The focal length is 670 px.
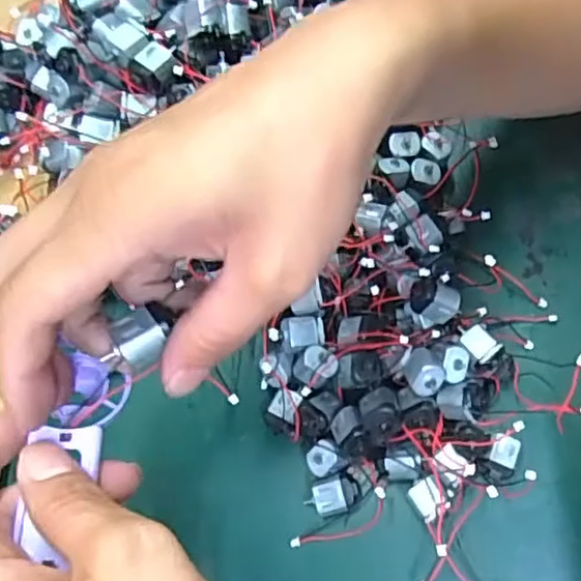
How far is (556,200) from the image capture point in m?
0.394

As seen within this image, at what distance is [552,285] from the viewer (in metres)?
0.379

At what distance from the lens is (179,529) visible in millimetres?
381

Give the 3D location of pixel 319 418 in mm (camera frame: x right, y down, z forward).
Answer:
(19, 68, 353)

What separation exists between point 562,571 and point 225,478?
18.6 centimetres

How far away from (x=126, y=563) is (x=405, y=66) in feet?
0.564

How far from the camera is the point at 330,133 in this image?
0.689 feet

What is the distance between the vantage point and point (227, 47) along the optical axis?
0.391 m

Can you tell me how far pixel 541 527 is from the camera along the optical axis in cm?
33.7

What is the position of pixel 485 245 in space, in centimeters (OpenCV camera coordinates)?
(12.1, -2.7, 39.3)

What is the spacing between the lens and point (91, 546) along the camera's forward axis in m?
0.198

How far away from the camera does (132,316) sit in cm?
25.4

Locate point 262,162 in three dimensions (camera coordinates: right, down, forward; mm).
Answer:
(-6, -38, 206)

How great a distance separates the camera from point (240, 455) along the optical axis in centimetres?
37.9

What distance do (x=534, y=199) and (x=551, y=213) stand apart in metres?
0.014
